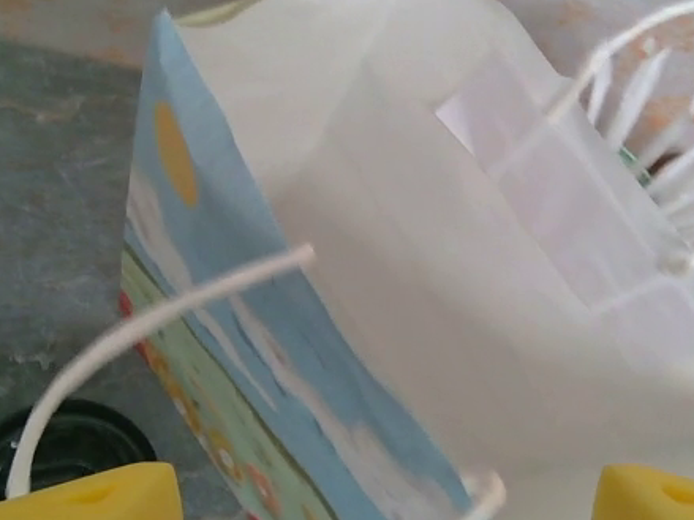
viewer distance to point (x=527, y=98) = 21.4 centimeters
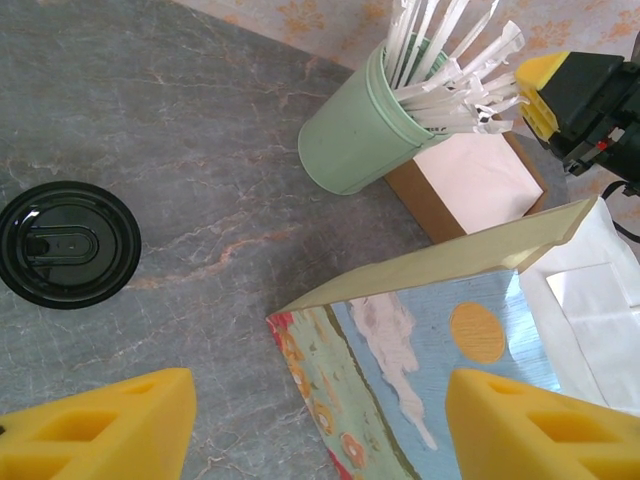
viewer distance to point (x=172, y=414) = 8.2 centimeters
